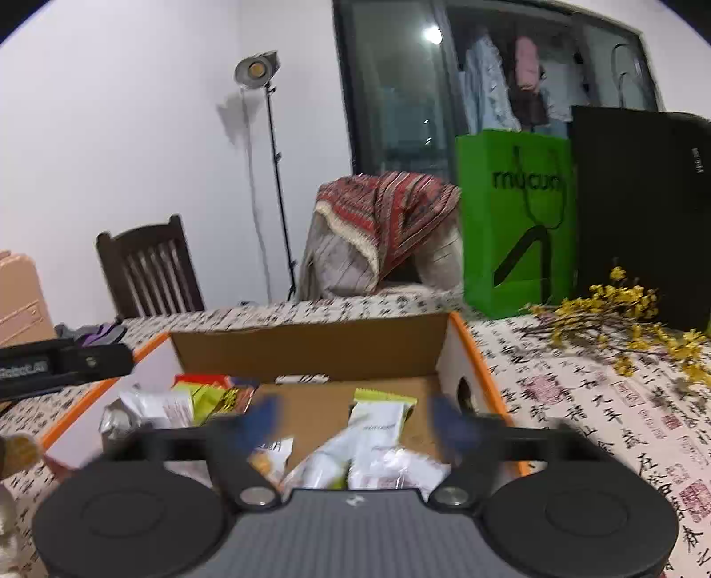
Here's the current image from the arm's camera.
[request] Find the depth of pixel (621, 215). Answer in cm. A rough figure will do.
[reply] Pixel (621, 215) sits about 35 centimeters away.
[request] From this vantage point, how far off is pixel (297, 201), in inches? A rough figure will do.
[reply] Depth: 65 inches.
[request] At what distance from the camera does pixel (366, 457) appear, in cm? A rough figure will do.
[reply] Depth: 19 centimeters.
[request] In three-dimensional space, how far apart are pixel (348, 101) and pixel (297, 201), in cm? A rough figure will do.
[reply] That's roughly 68 centimeters.
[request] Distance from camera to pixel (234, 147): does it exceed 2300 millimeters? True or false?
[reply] false
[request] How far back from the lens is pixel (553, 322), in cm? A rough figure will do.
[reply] Close to 36 centimeters.
